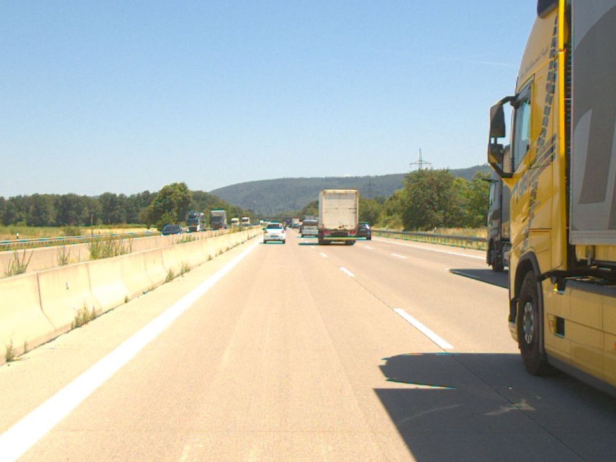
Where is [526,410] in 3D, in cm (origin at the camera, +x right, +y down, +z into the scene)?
(181, 141, 852)

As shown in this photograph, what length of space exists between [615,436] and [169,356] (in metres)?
5.71

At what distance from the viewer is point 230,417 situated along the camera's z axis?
8129mm

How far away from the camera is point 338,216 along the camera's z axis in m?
72.9

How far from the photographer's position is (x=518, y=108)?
1046 cm

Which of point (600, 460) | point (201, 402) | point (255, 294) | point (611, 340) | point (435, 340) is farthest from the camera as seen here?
point (255, 294)

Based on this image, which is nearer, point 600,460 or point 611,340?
point 600,460

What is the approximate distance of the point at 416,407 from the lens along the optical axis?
342 inches

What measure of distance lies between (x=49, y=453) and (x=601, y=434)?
3.95 m

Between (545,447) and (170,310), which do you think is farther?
(170,310)

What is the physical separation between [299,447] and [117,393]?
2.70 m

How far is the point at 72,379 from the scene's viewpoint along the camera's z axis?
32.9 feet

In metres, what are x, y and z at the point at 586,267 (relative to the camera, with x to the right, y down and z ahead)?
(2.41, 0.30, 8.95)

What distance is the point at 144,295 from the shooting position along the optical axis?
21.4 meters

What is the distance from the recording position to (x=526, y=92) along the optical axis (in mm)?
10535

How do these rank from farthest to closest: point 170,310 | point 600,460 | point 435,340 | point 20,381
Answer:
point 170,310 > point 435,340 > point 20,381 > point 600,460

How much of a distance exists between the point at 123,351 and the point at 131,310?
5.72 m

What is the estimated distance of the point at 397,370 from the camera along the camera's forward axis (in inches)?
422

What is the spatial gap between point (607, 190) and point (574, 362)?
1.75m

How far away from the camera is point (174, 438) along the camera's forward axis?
24.0 ft

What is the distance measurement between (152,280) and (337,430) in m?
16.6

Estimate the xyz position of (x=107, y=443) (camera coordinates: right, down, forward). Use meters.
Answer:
(-1.38, 1.40, 7.16)
